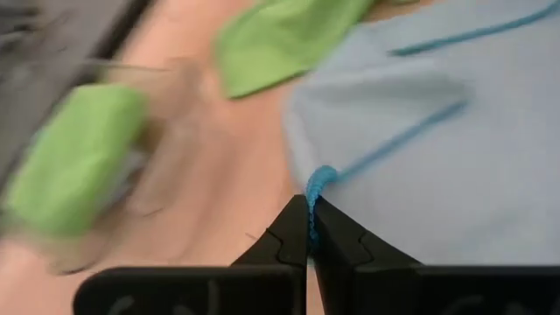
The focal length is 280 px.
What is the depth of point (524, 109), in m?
0.25
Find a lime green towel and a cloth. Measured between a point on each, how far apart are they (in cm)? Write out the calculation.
Lime green towel: at (61, 185), depth ≈ 25.9 cm
Cloth: at (456, 199), depth ≈ 23.6 cm
Difference across the image ≈ 35.0 cm
Depth difference = 25.9 - 23.6 = 2.3 cm
Straight-line distance = √(difference across the image² + depth difference²) = √(35.0² + 2.3²) = 35.1 cm
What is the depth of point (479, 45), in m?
0.29
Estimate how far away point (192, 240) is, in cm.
27.3
